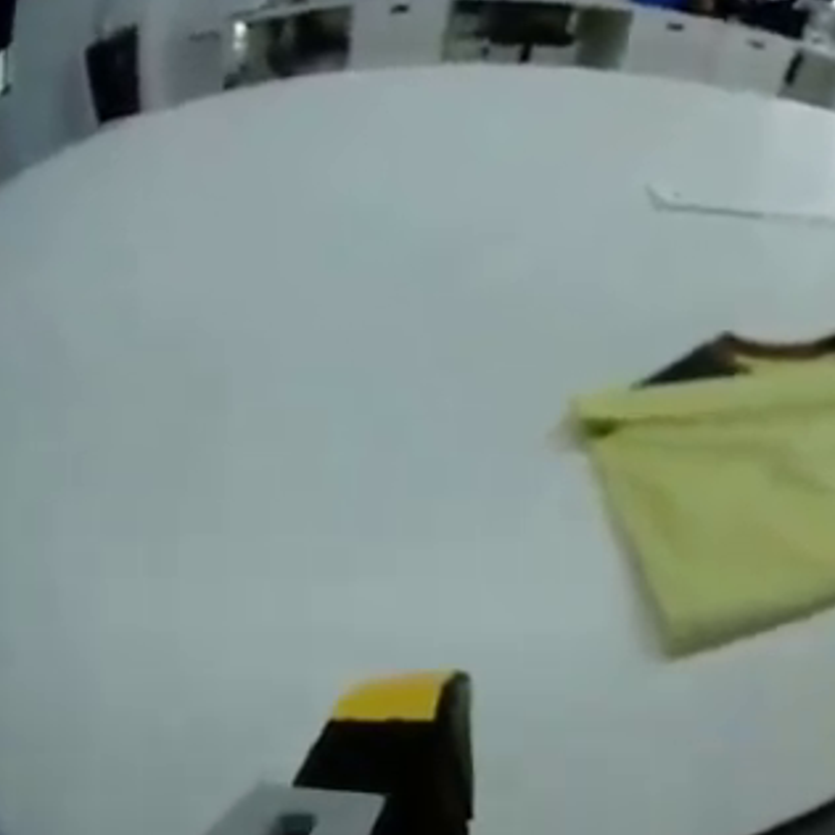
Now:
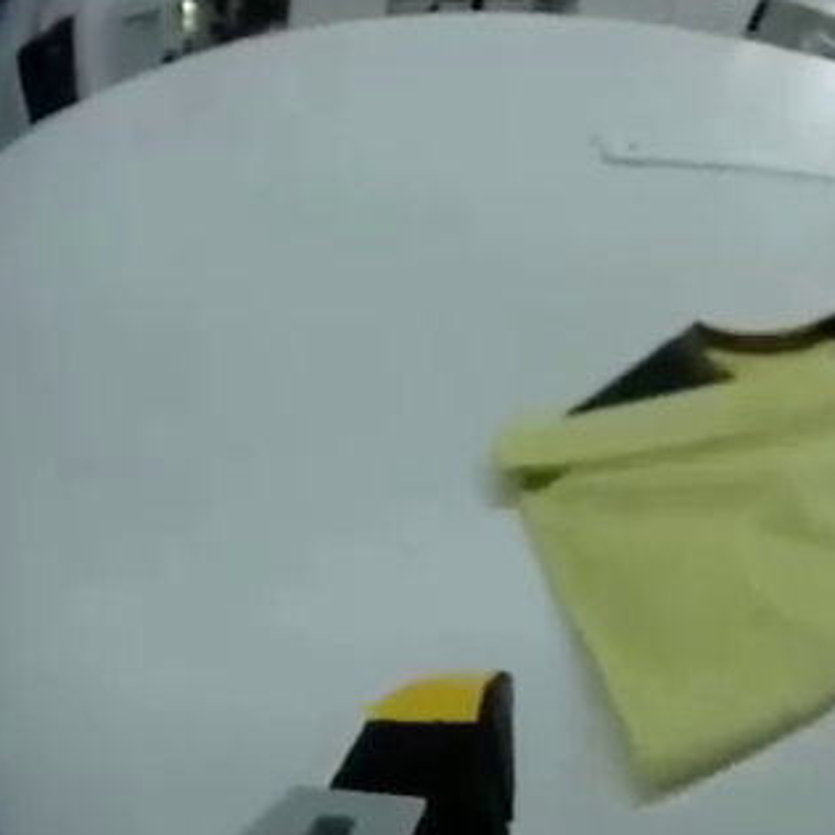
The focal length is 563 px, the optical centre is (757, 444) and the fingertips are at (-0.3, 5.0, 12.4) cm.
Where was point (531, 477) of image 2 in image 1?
[597, 428]
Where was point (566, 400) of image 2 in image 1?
[628, 379]
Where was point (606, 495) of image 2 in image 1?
[653, 445]
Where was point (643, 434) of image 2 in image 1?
[684, 404]
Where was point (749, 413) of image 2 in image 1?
[763, 397]
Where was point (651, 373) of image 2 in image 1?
[690, 366]
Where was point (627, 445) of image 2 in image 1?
[672, 410]
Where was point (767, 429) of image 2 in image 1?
[778, 410]
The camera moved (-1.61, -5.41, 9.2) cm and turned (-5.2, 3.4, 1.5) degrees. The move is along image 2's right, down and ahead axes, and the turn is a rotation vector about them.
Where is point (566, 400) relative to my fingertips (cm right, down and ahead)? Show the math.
In image 1: (628, 379)
Lens distortion: small
Corrected for the turn = (628, 379) rotated by (5.2, -3.4, -1.5) degrees = (588, 329)
Shift in y = 329 − 400 = -71 px
Pixels from centre = 329 − 444 = -115 px
Depth = (focal length × move down − pixels from centre × move ahead) ÷ shift = (563 × (-5.41) − (-115) × 9.2) ÷ (-71) = (-3045.83 − (-1058)) ÷ (-71) = -1987.83 ÷ (-71) = 28.0 cm
Right of the camera ≈ -9.9 cm
Down from the camera ≈ -2.3 cm
Offset = (right, down, depth) − fingertips = (-9.9, -2.3, 28.0) − (-0.3, 5.0, 12.4) = (-9.6, -7.3, 15.6) cm
Is that point where the fingertips would close? no
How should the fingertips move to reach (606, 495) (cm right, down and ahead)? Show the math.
In image 1: (653, 445)
Lens distortion: small
Corrected for the turn = (653, 445) rotated by (5.2, -3.4, -1.5) degrees = (617, 397)
Shift in y = 397 − 495 = -98 px
Pixels from centre = 397 − 444 = -47 px
Depth = (focal length × move down − pixels from centre × move ahead) ÷ shift = (563 × (-5.41) − (-47) × 9.2) ÷ (-98) = (-3045.83 − (-432.4)) ÷ (-98) = -2613.43 ÷ (-98) = 26.7 cm
Right of the camera ≈ -7.4 cm
Down from the camera ≈ 2.5 cm
Offset = (right, down, depth) − fingertips = (-7.4, 2.5, 26.7) − (-0.3, 5.0, 12.4) = (-7.1, -2.5, 14.3) cm
Is that point where the fingertips would close? no
